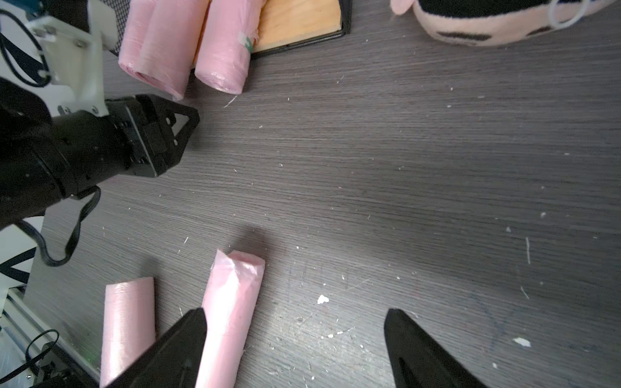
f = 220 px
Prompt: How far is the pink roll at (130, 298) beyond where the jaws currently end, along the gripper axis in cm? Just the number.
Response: 11.3

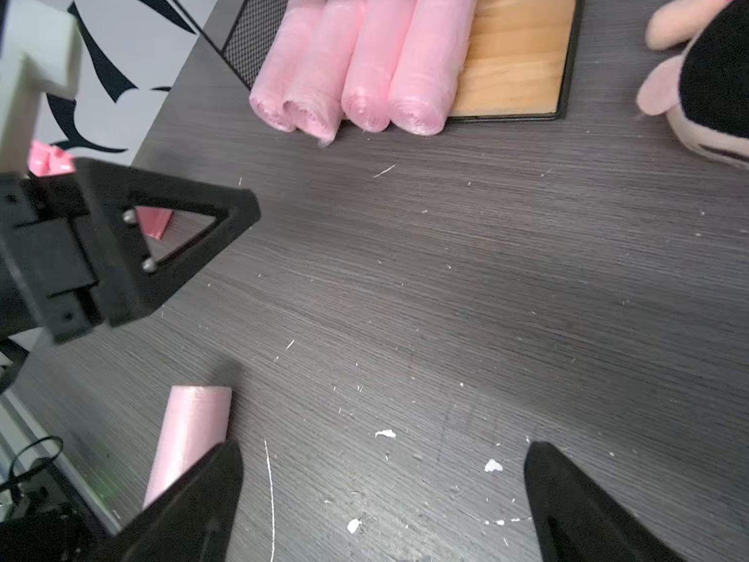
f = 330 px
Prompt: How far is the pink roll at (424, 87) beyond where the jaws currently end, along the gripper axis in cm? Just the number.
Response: 22.2

